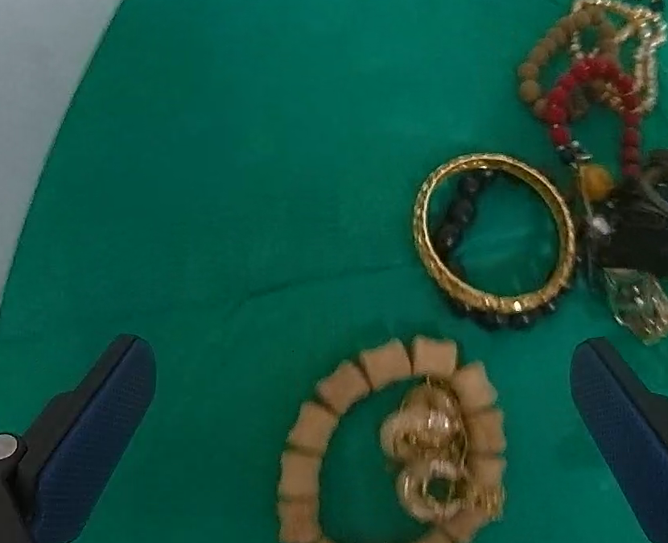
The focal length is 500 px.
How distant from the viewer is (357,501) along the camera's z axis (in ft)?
0.55

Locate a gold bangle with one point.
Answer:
(430, 246)

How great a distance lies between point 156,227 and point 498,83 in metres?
0.18

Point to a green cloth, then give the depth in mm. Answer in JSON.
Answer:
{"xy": [245, 116], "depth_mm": 217}

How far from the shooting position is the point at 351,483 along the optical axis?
17.1 cm

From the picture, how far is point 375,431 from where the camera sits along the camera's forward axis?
17.7cm

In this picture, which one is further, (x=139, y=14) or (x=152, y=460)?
(x=139, y=14)

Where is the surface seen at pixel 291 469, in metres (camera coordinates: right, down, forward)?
(-0.015, 0.068, 0.161)

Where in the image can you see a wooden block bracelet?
(316, 424)

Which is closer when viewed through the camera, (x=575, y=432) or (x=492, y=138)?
(x=575, y=432)

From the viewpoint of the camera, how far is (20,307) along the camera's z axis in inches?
7.32

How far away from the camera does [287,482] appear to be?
0.525 ft

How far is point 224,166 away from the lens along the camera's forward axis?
0.683ft

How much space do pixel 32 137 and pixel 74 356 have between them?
0.10 metres

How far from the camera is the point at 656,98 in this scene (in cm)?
22.9

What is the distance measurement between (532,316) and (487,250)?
0.112ft

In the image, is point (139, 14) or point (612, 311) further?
point (139, 14)

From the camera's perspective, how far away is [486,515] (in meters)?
0.16

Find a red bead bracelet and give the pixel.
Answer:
[591, 72]

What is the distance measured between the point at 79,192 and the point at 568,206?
0.723 ft

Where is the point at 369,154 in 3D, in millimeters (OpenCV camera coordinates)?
(15, -51, 212)
